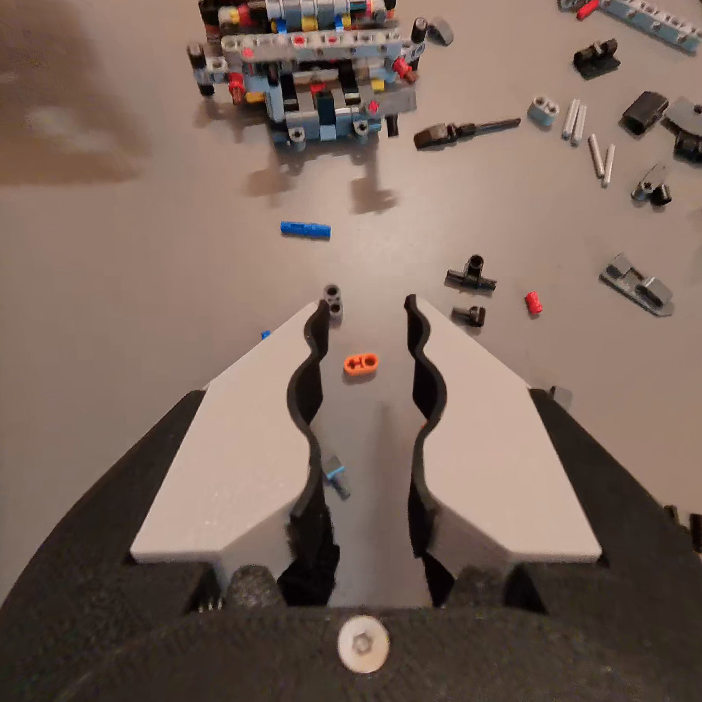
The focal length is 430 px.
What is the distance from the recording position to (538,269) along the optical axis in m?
0.21

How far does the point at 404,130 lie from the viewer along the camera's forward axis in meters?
0.23

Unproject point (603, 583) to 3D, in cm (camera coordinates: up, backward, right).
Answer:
(-3.2, -5.8, 3.5)

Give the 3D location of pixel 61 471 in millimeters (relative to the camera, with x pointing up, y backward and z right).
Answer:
(-49, -187, -120)

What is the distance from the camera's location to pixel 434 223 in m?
0.22

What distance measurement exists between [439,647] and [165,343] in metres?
0.18

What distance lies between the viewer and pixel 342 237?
213 millimetres

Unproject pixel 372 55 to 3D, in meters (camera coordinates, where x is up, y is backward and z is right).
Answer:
(0.149, -0.215, 0.011)

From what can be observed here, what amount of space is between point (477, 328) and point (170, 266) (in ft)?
0.49

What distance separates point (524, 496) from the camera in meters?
0.07

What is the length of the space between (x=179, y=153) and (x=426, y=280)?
0.460ft

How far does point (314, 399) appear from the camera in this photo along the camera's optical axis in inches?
4.26

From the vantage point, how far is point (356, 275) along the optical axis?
8.22 inches

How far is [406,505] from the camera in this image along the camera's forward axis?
18.5 cm

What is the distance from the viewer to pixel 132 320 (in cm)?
20.2
